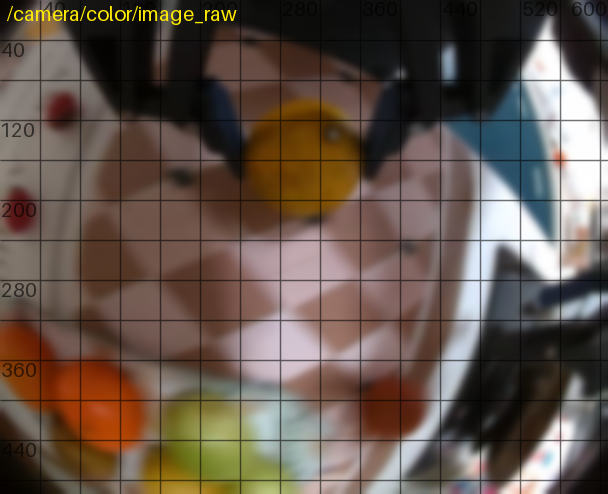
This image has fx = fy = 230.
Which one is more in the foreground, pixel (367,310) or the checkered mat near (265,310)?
The checkered mat near (265,310) is nearer.
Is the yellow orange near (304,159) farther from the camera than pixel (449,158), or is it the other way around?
Looks like pixel (449,158).
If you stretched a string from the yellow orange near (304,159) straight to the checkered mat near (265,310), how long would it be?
Just about 3.7 inches.
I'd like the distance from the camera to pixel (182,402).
Approximately 3.4 inches.
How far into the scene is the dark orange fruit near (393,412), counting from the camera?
4.9 inches from the camera.
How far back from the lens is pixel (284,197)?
Around 3.9 inches.
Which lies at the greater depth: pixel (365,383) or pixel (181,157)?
Farther: pixel (365,383)
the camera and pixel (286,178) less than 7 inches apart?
Yep.
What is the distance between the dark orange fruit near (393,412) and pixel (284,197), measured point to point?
Close to 6.4 inches.
